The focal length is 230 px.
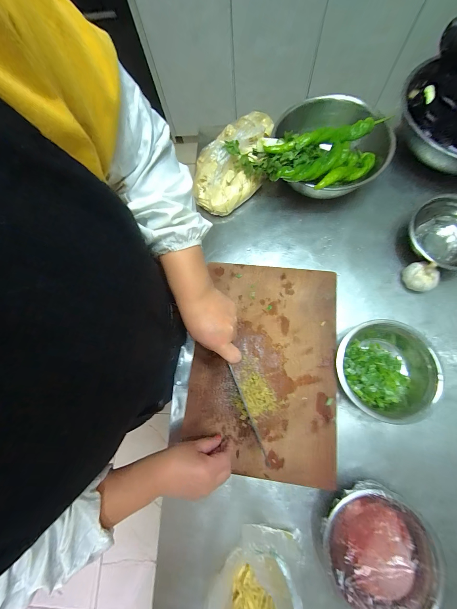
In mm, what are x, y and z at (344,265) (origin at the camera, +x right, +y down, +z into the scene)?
(260, -87, 522)

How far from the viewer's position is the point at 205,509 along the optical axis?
0.417 m

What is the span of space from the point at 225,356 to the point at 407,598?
0.423 metres

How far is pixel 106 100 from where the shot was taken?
19.2 cm

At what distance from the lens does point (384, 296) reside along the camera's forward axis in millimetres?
499

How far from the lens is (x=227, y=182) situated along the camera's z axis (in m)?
0.553

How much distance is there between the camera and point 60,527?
0.249 metres

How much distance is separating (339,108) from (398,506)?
78.6cm

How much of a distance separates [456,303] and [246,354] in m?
0.464

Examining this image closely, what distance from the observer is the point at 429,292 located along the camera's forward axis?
19.47 inches

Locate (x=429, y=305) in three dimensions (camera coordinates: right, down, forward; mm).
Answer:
(421, 2, 487)

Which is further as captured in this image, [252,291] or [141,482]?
[252,291]

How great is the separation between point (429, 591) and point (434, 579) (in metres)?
0.017

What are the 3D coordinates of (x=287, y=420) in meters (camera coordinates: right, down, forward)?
(0.106, 0.209, 0.420)

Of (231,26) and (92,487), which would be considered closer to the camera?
(92,487)

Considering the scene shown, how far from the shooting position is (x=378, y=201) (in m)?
0.542

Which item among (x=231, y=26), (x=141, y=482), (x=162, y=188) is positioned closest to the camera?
(x=162, y=188)

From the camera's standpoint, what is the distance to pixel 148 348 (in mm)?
356

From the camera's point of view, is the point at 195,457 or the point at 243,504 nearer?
the point at 195,457

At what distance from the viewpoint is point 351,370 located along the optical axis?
1.427 ft

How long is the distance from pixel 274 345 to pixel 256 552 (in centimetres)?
28.6

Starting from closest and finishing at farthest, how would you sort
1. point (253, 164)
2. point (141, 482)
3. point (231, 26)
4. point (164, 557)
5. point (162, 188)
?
point (162, 188)
point (141, 482)
point (164, 557)
point (253, 164)
point (231, 26)

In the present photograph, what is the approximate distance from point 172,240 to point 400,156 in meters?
0.623
